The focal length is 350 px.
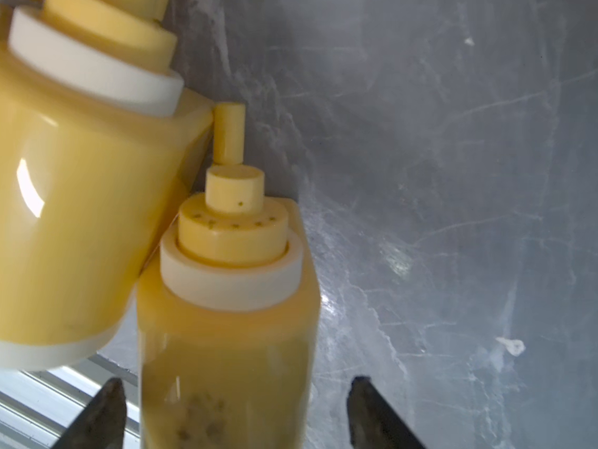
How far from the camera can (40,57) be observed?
5.4cm

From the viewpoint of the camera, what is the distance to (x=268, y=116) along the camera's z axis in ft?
0.450

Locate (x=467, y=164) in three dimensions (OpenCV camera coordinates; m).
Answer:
(0.064, -0.023, 0.151)

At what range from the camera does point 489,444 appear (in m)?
0.207

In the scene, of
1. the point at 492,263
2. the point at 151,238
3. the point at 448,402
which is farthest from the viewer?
the point at 448,402

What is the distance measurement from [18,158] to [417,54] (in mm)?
130

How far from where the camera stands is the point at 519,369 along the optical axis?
0.191 meters

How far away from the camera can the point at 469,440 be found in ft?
0.676

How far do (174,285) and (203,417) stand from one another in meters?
0.027

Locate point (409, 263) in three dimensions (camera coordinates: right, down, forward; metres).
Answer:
(0.046, 0.015, 0.166)

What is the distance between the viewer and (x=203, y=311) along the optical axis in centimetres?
7.3

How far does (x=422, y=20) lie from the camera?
130mm

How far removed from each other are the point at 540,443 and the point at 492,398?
0.037 m

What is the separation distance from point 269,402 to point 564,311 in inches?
6.14

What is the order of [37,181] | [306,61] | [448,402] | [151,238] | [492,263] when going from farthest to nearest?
[448,402]
[492,263]
[306,61]
[151,238]
[37,181]

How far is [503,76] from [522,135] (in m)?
0.023

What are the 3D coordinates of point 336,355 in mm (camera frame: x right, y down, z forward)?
(16, 58, 182)

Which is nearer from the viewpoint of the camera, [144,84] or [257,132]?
[144,84]

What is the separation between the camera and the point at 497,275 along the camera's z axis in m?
0.171

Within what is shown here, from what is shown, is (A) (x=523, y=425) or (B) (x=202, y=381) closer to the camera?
(B) (x=202, y=381)

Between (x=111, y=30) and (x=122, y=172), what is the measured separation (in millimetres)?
25

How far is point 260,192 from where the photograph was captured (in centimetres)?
8.1

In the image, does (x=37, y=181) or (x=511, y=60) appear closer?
(x=37, y=181)
